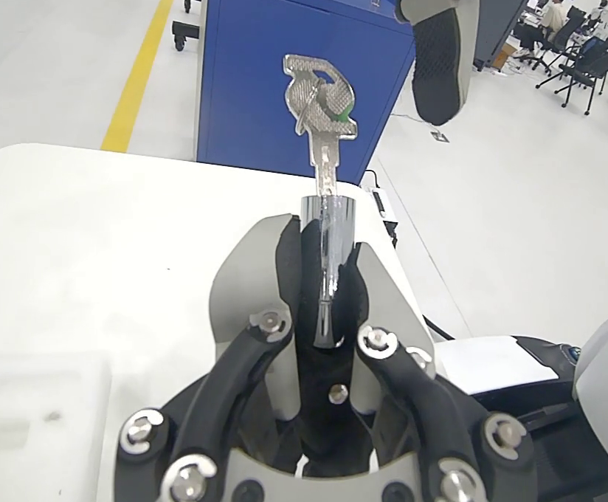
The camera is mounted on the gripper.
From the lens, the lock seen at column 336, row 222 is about 0.12m away.
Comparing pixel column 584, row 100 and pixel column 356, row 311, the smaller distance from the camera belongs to pixel column 356, row 311.
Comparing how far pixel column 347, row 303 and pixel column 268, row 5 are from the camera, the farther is pixel column 268, row 5.
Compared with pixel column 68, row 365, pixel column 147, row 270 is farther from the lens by 0.13m.
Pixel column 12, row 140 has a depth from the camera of 1.40m.
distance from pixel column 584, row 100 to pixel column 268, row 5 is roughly 6.02m
